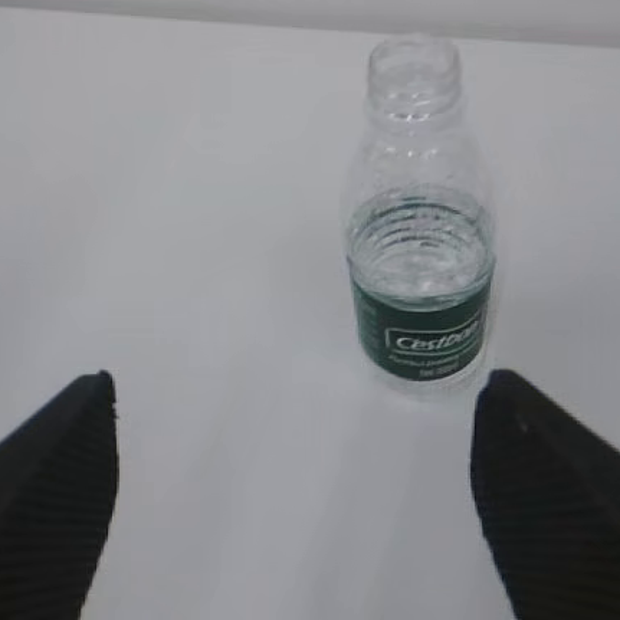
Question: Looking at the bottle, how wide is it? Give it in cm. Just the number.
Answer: 5.6

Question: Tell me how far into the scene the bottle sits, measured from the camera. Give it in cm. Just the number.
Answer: 26.3

